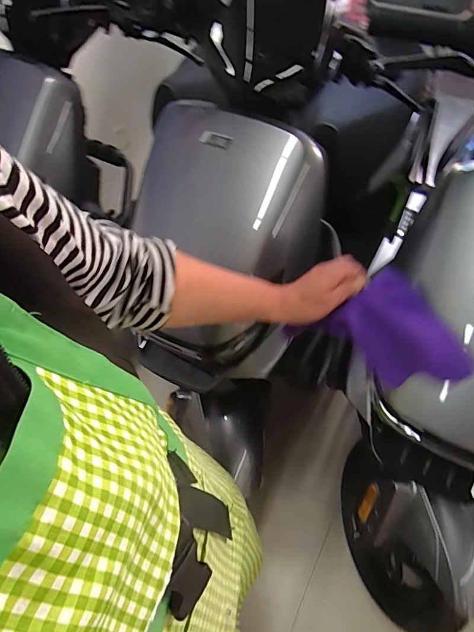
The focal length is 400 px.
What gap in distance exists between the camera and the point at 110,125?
166.6cm

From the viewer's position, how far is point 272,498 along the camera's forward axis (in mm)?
1226

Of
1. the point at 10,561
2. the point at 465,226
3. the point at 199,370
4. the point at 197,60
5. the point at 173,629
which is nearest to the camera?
the point at 10,561

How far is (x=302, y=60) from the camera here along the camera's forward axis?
0.73 metres

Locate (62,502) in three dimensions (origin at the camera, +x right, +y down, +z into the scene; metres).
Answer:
(-0.067, 0.073, 0.168)

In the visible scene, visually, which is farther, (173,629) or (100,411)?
(173,629)

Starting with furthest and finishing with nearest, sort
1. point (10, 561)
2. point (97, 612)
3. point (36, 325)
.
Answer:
point (36, 325) → point (97, 612) → point (10, 561)

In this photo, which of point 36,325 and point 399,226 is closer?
point 36,325

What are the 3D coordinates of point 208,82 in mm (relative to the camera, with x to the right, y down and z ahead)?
(-67, -611, 1070)

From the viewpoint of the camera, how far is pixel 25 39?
2.921ft

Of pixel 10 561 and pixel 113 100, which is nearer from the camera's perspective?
pixel 10 561

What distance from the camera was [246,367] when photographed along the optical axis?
77.7 centimetres

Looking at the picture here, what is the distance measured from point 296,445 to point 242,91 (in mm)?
958

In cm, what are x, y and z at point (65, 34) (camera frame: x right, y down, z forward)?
(-35.7, -60.0, 90.9)

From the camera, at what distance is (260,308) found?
484 mm

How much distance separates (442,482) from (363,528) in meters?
0.29

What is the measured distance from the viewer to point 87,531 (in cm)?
17.6

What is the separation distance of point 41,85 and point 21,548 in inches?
38.28

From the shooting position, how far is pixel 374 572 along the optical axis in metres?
0.96

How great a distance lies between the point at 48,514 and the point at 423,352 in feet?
1.51

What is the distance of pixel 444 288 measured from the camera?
2.883 ft

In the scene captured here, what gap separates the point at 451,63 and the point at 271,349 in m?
0.51

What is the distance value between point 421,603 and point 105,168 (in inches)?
49.73
